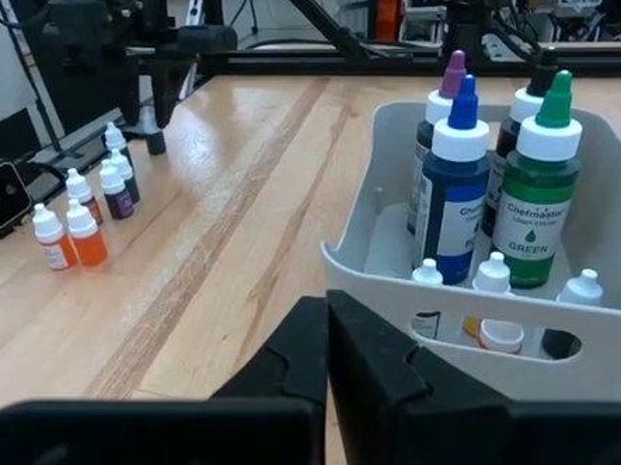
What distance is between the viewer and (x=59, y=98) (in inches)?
98.24

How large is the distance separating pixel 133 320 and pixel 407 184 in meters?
0.20

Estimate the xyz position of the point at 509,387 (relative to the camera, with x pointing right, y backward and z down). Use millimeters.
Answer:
(77, -182, 60)

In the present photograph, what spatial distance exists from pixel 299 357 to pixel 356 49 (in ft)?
2.09

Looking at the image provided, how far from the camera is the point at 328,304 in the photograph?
0.10 m

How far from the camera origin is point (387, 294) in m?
0.17

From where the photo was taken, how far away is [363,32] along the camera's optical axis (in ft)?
8.16

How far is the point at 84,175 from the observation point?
0.43m

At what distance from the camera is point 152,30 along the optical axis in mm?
387

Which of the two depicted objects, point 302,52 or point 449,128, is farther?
point 302,52

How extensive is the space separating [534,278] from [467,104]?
108 mm

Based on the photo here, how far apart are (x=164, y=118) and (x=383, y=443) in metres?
0.42

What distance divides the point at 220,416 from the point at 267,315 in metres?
0.24

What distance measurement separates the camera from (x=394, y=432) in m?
0.06

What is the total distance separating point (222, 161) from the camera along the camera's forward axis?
1.461 ft

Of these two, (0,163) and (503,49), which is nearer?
(0,163)

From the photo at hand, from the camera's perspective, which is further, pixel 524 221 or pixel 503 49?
pixel 503 49

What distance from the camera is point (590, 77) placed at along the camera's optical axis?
23.40 inches

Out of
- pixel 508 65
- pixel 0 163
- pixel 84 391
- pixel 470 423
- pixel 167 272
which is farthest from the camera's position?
pixel 508 65

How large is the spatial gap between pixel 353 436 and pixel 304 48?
2.317ft

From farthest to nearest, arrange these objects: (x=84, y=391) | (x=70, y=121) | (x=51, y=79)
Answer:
(x=70, y=121) > (x=51, y=79) > (x=84, y=391)

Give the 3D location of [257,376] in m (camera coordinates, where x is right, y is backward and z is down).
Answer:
(-0.008, -0.066, 0.021)

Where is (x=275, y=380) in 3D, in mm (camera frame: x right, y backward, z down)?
(-5, -64, 21)
